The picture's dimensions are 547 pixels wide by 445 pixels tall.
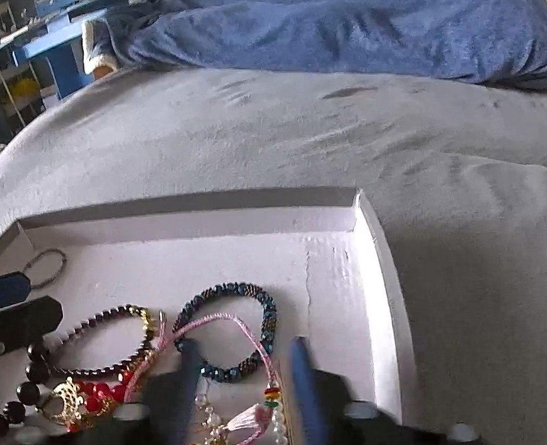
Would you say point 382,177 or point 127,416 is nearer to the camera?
point 127,416

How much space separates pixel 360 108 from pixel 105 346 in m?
0.43

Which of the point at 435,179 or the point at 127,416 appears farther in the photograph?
the point at 435,179

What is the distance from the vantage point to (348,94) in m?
0.51

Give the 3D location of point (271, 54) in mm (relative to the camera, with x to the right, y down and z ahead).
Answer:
(2, -431, 786)

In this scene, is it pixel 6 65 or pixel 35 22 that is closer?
pixel 35 22

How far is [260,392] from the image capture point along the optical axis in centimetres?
14.2

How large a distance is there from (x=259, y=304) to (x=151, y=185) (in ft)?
0.66

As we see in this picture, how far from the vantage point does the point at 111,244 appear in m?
0.24

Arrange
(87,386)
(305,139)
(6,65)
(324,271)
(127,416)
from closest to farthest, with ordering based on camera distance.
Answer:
1. (127,416)
2. (87,386)
3. (324,271)
4. (305,139)
5. (6,65)

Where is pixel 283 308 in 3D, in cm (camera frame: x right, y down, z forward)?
(0.6, 4.7, 18.1)

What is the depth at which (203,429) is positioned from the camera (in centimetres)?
12.3

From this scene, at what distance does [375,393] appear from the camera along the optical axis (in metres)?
0.14

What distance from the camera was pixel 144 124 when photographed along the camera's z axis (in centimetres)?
49.3

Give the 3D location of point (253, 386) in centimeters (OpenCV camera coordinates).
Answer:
(-0.8, 7.7, 14.5)

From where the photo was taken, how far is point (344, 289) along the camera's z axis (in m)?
0.19

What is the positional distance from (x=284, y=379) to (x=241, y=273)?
3.01 inches

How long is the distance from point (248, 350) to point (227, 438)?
0.05 meters

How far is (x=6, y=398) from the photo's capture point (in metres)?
0.13

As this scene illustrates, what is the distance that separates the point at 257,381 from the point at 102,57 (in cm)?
100.0

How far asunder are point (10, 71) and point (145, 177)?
205.8cm

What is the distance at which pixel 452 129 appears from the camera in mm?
394

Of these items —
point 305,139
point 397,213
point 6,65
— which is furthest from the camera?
point 6,65
